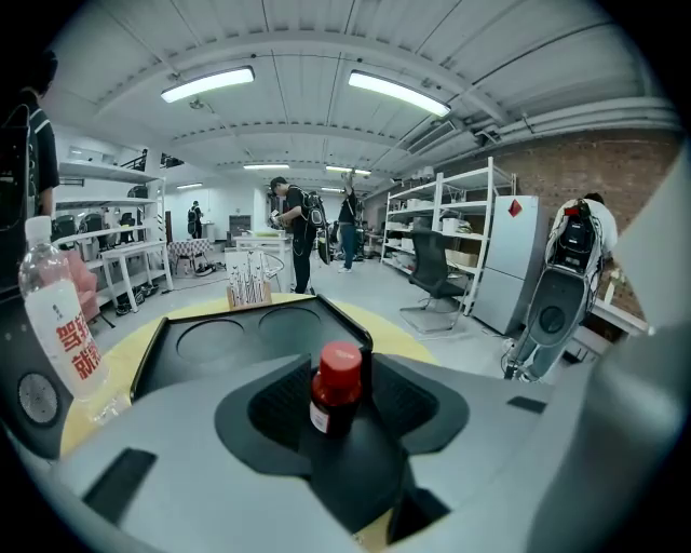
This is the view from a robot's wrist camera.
(1) depth from camera for the small rack near (247, 288)
Give it in m.
Solution: 0.3
(2) quick q: the spot at pixel (400, 258) farther from cam than the spot at pixel (481, 319)? Answer yes or no.
Solution: Yes
(3) From where the camera sits, does the spot at pixel (198, 255) lie nearer than the spot at pixel (251, 174)? Answer yes or no.
Solution: Yes
(4) Work out how far the spot at pixel (392, 238) is from the spot at pixel (251, 174). Give it in m.
Solution: 4.7
(5) Out of the spot at pixel (392, 238) and the spot at pixel (222, 281), which is closer in?
Solution: spot at pixel (222, 281)
